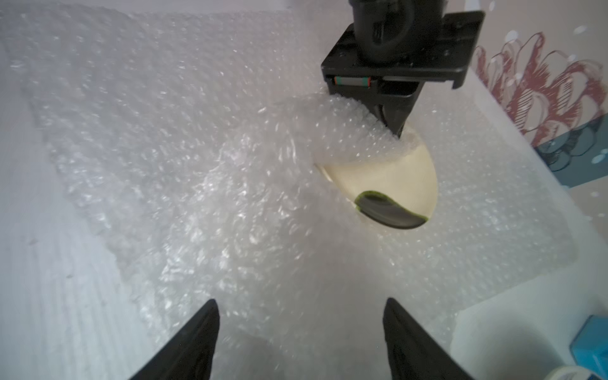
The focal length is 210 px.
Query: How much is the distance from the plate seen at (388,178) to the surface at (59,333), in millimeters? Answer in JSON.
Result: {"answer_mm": 247}
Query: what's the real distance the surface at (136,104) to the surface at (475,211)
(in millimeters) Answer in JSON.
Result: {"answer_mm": 363}
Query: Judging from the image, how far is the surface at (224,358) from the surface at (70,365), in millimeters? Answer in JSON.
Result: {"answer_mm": 72}
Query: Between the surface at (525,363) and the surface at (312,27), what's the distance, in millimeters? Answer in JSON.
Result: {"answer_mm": 416}
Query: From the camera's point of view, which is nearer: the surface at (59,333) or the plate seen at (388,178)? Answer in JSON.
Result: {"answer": "surface at (59,333)"}
